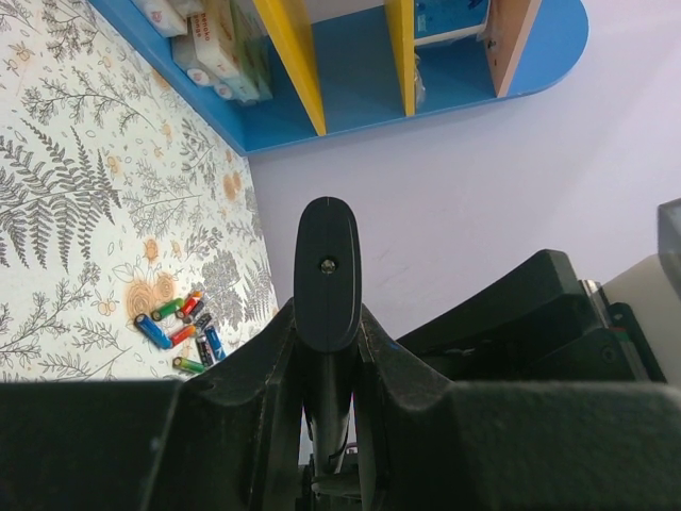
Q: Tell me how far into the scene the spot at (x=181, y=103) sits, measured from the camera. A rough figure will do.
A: Its depth is about 49 centimeters.
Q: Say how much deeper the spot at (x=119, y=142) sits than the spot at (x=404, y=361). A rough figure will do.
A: Estimated 27 centimeters.
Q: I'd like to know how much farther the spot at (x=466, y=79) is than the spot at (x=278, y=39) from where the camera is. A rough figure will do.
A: I'd say 17 centimeters.
